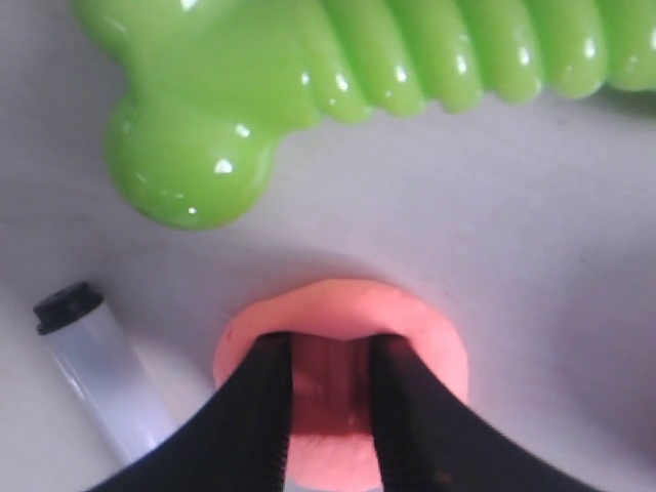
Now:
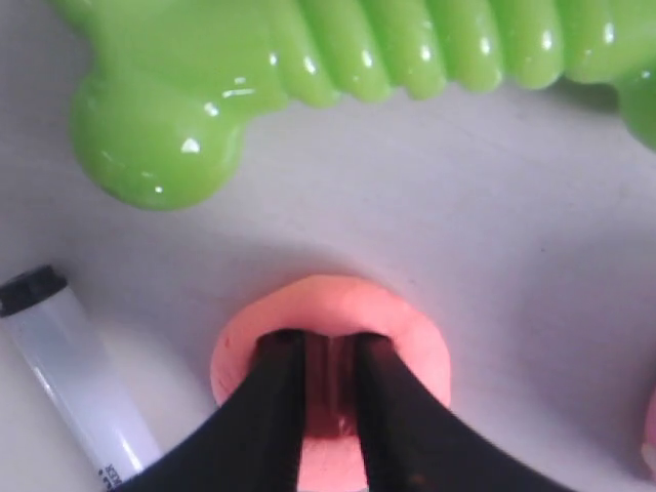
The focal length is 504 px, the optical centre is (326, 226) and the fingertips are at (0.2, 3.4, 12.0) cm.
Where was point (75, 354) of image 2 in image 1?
[110, 365]
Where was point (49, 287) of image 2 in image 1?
[86, 304]
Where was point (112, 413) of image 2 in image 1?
[141, 414]
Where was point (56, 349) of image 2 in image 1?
[92, 360]
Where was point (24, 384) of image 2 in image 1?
[60, 391]
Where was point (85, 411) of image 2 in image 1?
[115, 414]
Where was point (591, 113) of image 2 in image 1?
[639, 120]
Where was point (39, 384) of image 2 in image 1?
[74, 393]
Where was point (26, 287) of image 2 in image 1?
[64, 305]
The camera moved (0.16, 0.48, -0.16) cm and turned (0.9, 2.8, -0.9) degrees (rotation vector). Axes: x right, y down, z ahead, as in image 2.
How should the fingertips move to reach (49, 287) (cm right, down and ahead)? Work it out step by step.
Match in image 1: (86, 304)
Lens distortion: small
With the camera's turn undone = (86, 304) rotated by (-0.9, -2.8, 0.9) degrees = (53, 310)
Parallax in y = 310 − 287 = 23 px
Pixels from centre = 310 − 226 = 84 px
Depth = (focal length × move down − pixels from centre × move ahead) ÷ parallax = (504 × 0.48 − 84 × (-0.16)) ÷ 23 = (241.92 − (-13.44)) ÷ 23 = 255.36 ÷ 23 = 11.1 cm
Right of the camera = (x − centre x) × depth ÷ focal length = (49 − 326) × 11.1 ÷ 504 = -6.1 cm
Down from the camera = (y − centre y) × depth ÷ focal length = (287 − 226) × 11.1 ÷ 504 = 1.3 cm
From the fingertips = (right, down, depth) − fingertips = (-6.1, 1.3, 11.1) − (0.2, 3.4, 12.0) = (-6.3, -2.1, -0.9) cm
If I closed now, would that point be between the fingertips? no
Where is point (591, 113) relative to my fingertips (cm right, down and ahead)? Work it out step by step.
Match in image 1: (639, 120)
Lens distortion: small
With the camera's turn undone = (639, 120) rotated by (-0.9, -2.8, 0.9) degrees = (606, 136)
Parallax in y = 136 − 113 = 23 px
Pixels from centre = 136 − 226 = -90 px
Depth = (focal length × move down − pixels from centre × move ahead) ÷ parallax = (504 × 0.48 − (-90) × (-0.16)) ÷ 23 = (241.92 − 14.4) ÷ 23 = 227.52 ÷ 23 = 9.9 cm
Right of the camera = (x − centre x) × depth ÷ focal length = (591 − 326) × 9.9 ÷ 504 = 5.2 cm
Down from the camera = (y − centre y) × depth ÷ focal length = (113 − 226) × 9.9 ÷ 504 = -2.2 cm
From the fingertips = (right, down, depth) − fingertips = (5.2, -2.2, 9.9) − (0.2, 3.4, 12.0) = (5.0, -5.6, -2.1) cm
If I closed now, would that point be between the fingertips? no
